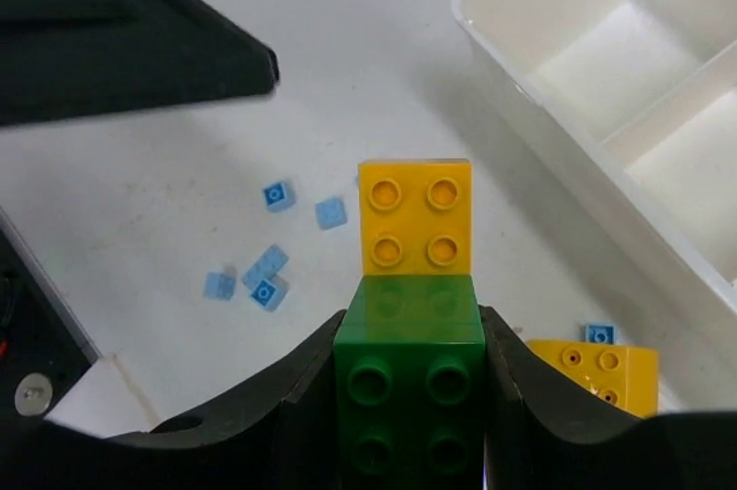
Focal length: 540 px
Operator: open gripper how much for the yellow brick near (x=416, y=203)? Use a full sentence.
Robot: To fit around the yellow brick near (x=416, y=203), the fingers should spread 3.0 cm.
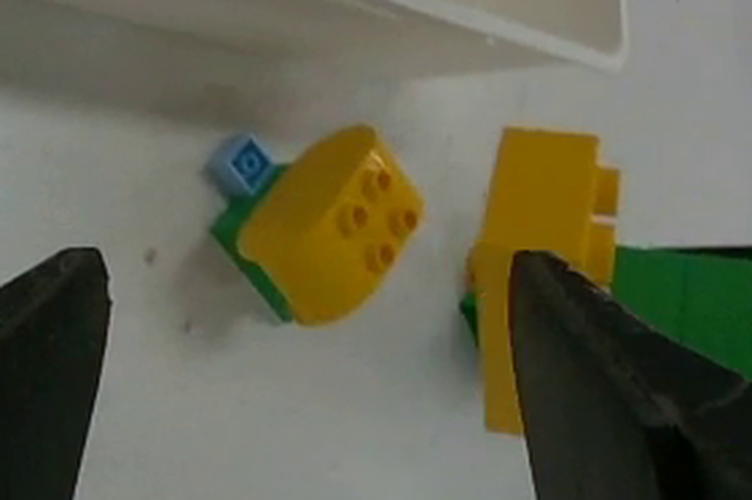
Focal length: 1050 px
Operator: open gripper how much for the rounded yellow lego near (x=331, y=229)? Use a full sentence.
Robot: To fit around the rounded yellow lego near (x=331, y=229), the fingers should spread 5.4 cm.
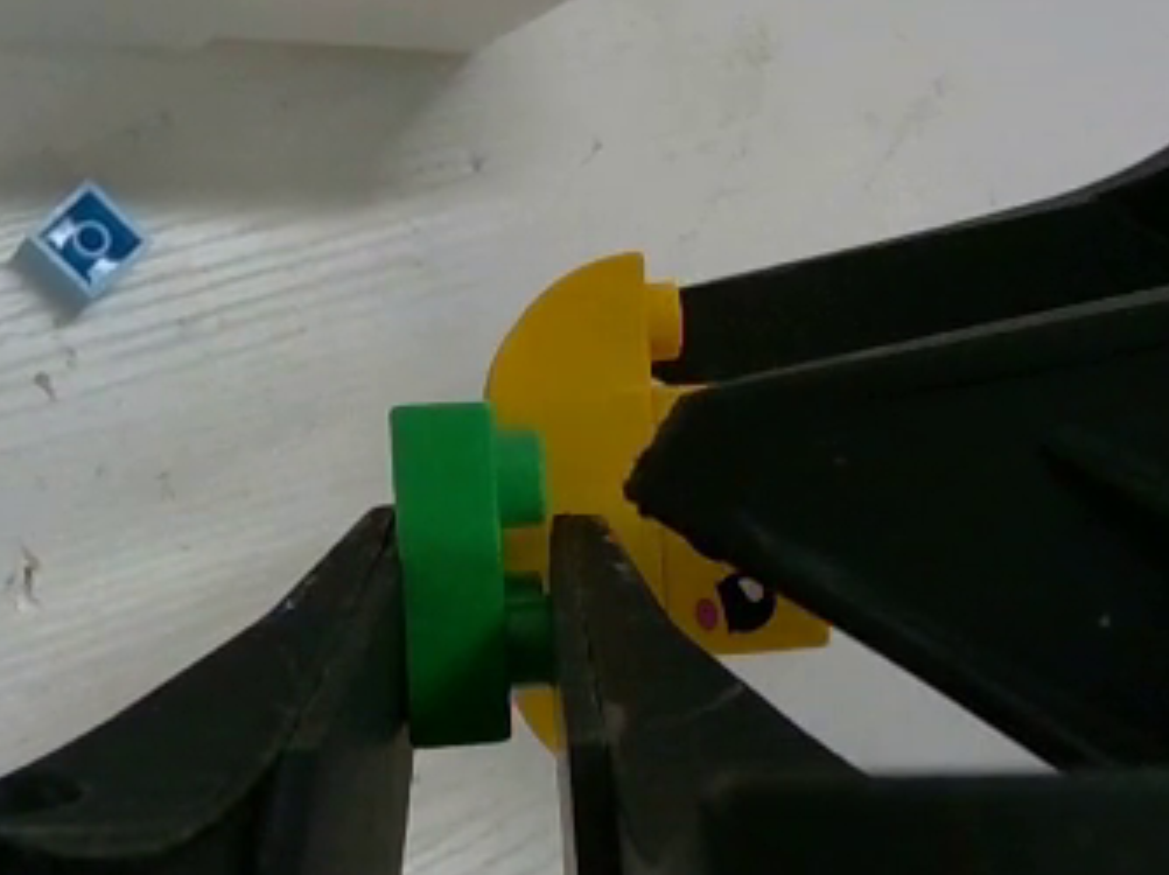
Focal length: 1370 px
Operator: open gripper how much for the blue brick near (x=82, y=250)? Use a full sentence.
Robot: To fit around the blue brick near (x=82, y=250), the fingers should spread 1.9 cm.
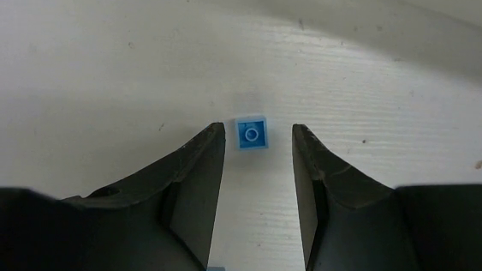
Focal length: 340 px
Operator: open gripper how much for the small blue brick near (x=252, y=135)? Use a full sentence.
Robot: To fit around the small blue brick near (x=252, y=135), the fingers should spread 1.5 cm.
